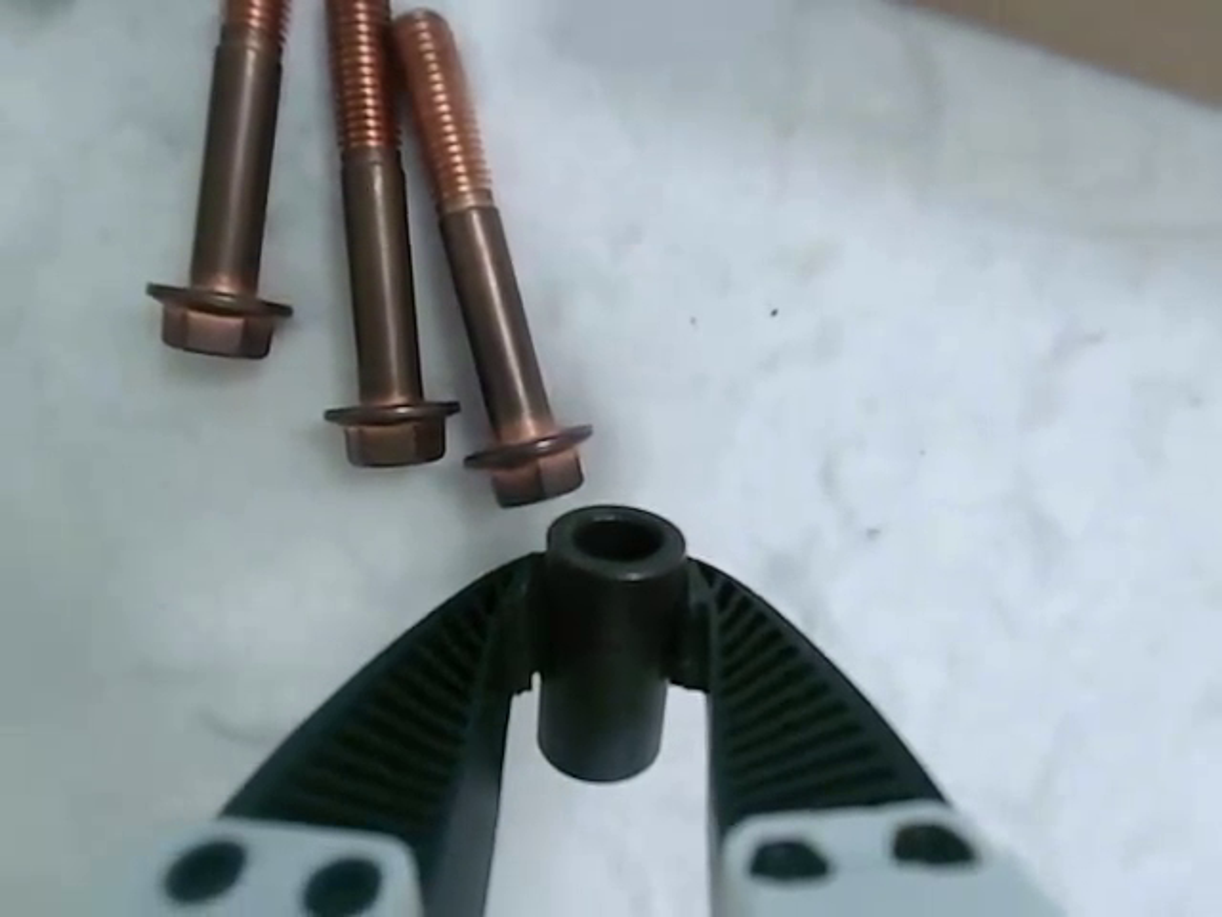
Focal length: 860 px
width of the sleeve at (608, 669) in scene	2.2 centimetres
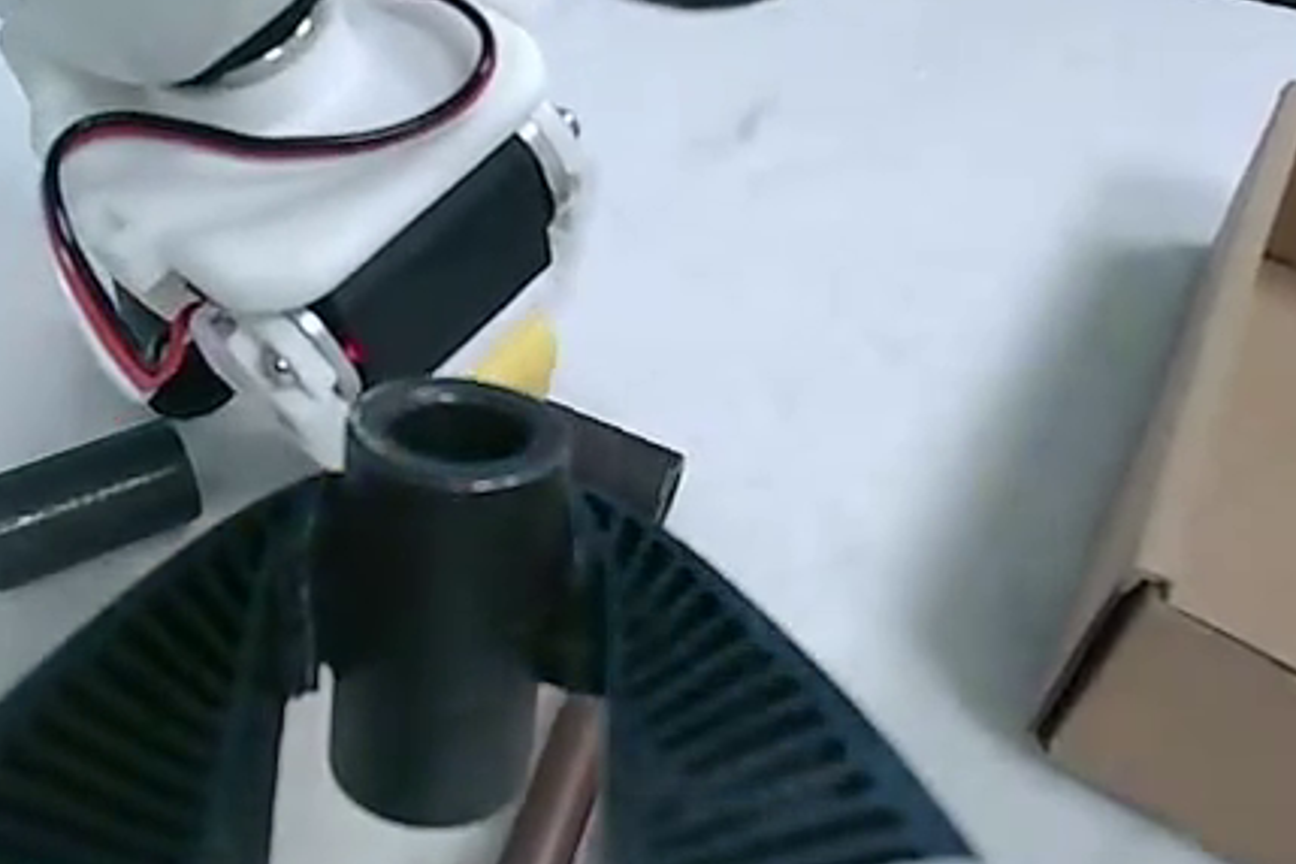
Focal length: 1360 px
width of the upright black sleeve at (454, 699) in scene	2.2 centimetres
